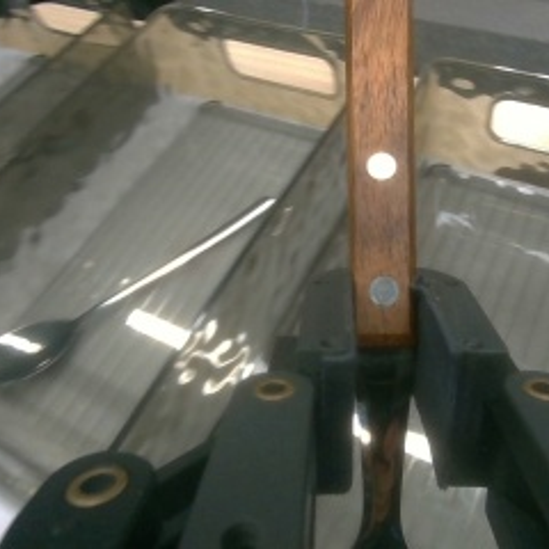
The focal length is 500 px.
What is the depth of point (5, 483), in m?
0.243
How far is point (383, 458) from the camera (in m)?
0.090
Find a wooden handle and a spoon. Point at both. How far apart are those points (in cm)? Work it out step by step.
Wooden handle: at (387, 145), depth ~ 9.2 cm
Spoon: at (30, 348), depth ~ 26.5 cm
Gap in the image plane ~ 18.5 cm
Depth gap = 26.5 - 9.2 = 17.3 cm
Straight-line distance = sqrt(gap in the image plane**2 + depth gap**2) = sqrt(18.5**2 + 17.3**2) = 25.3 cm
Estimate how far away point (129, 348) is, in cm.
27.4
